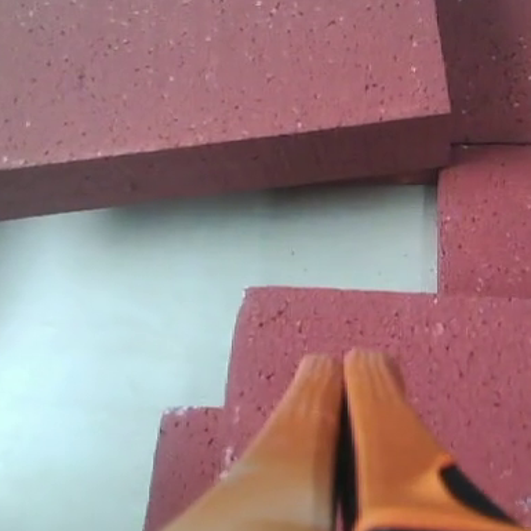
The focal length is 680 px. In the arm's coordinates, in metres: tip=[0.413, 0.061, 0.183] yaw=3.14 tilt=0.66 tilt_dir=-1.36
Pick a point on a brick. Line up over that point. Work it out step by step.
Brick: pixel (117, 64)
Where the gripper would land: (393, 412)
Error right in the image ≈ -0.111 m
Error up in the image ≈ 0.135 m
Image right, in the arm's axes = (cos(yaw), sin(yaw)) = (cos(3.14), sin(3.14)) = (-1.000, 0.002)
Image up, in the arm's axes = (-sin(yaw), cos(yaw)) = (-0.002, -1.000)
Move = error right × image right + error up × image up = -0.111 × (-1.000, 0.002) + 0.135 × (-0.002, -1.000) = (0.111, -0.135) m
Target = tip + move = (0.413, 0.061) + (0.111, -0.135) = (0.524, -0.074) m
Length of the move = √(0.111² + (-0.135)²) = 0.175 m
Already lined up (within 0.02 m)? 0.175 ≥ 0.02, so no
